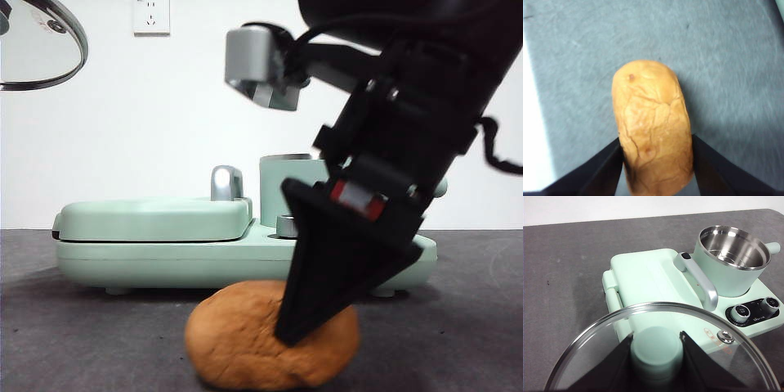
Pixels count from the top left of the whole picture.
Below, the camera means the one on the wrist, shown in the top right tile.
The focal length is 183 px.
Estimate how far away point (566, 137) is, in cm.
15.1
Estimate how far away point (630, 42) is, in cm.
16.1
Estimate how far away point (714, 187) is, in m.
0.08
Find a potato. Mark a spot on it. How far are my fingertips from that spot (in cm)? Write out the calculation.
Where the fingertips would meet: pixel (658, 141), depth ≈ 12.3 cm
Potato: pixel (652, 126), depth ≈ 10.2 cm
Ahead = object depth − fingertip depth = 10.2 − 12.3 = -2.1 cm
Right of the fingertips ≈ -0.3 cm
Down from the fingertips ≈ -1.4 cm
Distance = √(ahead² + right² + down²) = √((-2.1)² + (-0.3)² + (-1.4)²) = 2.5 cm
